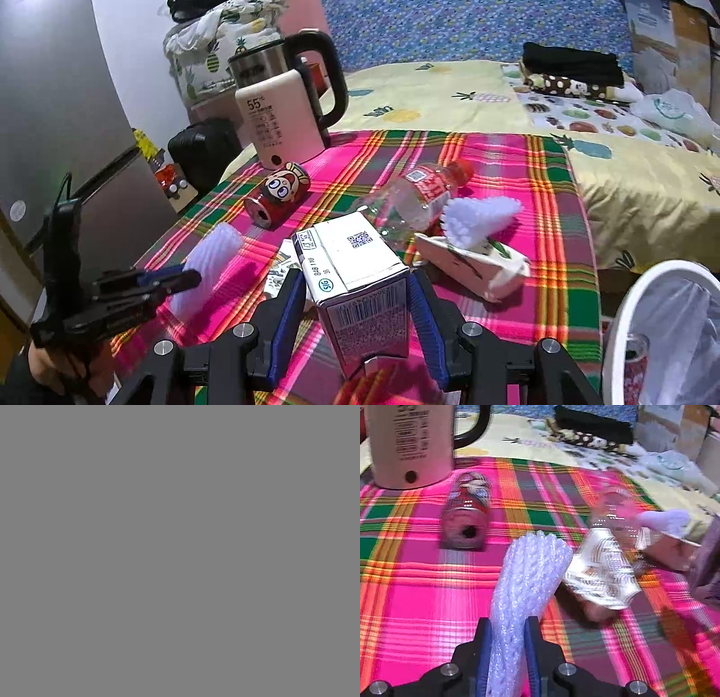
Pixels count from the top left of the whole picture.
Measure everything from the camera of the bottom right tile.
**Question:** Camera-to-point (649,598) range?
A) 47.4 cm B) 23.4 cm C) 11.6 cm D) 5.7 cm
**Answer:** B

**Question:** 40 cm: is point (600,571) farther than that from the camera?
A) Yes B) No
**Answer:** B

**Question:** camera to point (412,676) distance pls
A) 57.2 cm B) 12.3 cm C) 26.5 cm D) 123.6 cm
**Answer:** B

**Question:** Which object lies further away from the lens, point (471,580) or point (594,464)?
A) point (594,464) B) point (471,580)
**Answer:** A

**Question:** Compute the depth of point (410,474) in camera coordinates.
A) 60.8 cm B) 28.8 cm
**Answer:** B

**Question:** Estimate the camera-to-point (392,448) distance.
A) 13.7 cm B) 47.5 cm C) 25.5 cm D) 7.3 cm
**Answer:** C

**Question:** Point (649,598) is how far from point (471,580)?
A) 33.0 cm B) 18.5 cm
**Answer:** B

